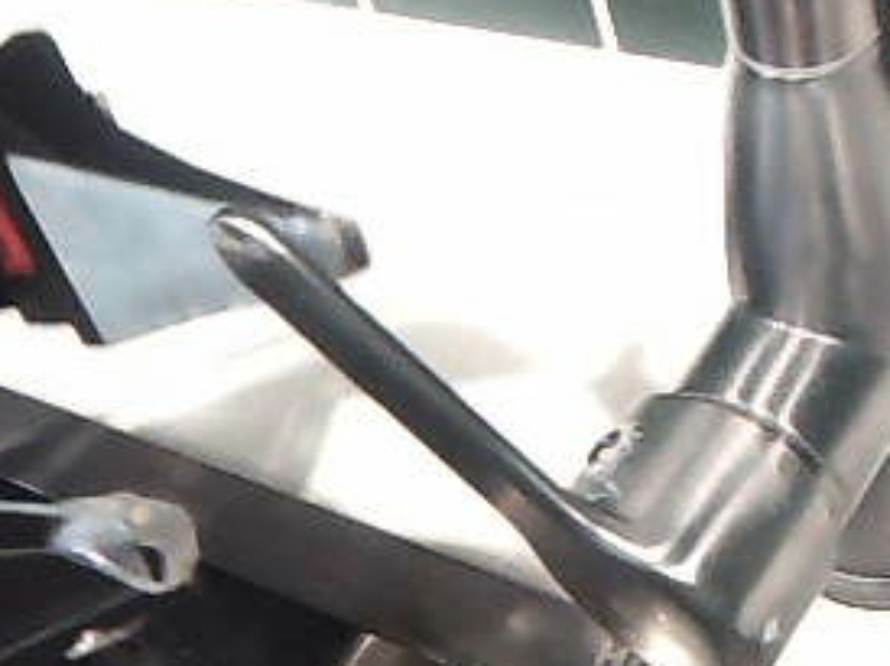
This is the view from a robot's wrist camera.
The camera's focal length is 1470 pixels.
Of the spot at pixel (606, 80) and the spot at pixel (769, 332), the spot at pixel (769, 332) is higher.
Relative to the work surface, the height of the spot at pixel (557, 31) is 5.9 centimeters.
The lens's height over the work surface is 29.0 centimeters.
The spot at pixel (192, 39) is 3.8 centimeters above the work surface.
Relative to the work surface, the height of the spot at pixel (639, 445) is 9.3 centimeters.
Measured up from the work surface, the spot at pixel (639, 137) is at 3.8 centimeters.
